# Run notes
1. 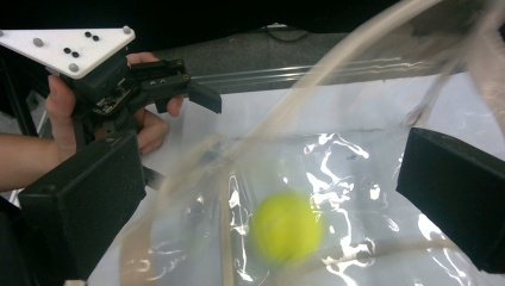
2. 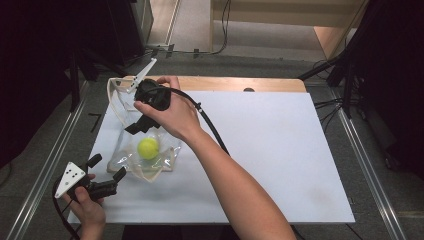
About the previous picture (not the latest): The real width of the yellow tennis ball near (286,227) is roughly three inches.
